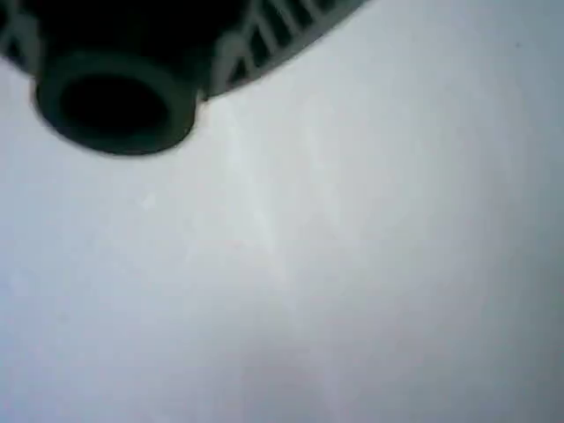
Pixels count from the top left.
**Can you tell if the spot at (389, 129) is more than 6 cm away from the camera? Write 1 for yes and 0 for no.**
1

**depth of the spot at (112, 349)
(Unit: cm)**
12.6 cm

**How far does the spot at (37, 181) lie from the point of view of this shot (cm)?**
11.7 cm

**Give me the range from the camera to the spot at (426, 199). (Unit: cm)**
14.2 cm

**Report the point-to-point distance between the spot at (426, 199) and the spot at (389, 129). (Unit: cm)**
2.8 cm

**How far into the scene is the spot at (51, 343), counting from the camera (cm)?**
12.2 cm

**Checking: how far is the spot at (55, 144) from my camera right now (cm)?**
11.7 cm

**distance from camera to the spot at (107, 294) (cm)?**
12.4 cm

